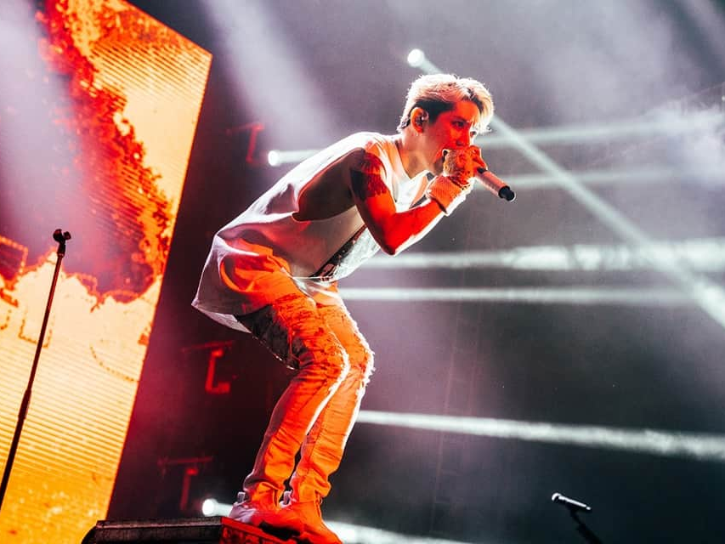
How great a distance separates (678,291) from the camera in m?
5.47

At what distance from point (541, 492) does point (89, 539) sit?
3820mm

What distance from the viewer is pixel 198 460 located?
6690mm

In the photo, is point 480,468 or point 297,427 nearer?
point 297,427

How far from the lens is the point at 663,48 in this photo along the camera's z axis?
577 centimetres

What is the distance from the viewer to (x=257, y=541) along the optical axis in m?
2.30

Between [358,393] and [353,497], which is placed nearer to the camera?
[358,393]

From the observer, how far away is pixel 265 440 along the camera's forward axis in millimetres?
2477

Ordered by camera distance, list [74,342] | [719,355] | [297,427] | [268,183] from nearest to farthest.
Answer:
[297,427]
[719,355]
[74,342]
[268,183]

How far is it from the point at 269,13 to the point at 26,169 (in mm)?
2594

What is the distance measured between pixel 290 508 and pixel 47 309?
63.8 inches

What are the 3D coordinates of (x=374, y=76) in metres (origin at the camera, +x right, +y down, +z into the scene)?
(0.11, -1.76, 7.03)

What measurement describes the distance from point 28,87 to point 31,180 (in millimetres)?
727

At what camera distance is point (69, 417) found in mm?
5997

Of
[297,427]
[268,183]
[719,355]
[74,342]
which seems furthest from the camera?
[268,183]

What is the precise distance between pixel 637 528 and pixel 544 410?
1091 millimetres

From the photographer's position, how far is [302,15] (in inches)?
273

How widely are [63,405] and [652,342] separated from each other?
14.4 feet

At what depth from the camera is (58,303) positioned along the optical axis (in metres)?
5.96

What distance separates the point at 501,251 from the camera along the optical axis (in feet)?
21.8

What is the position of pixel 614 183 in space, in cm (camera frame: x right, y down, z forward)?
(199, -70, 612)

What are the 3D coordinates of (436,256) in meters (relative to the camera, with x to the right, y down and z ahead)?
(0.65, -0.14, 6.83)

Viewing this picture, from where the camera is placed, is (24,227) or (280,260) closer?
(280,260)
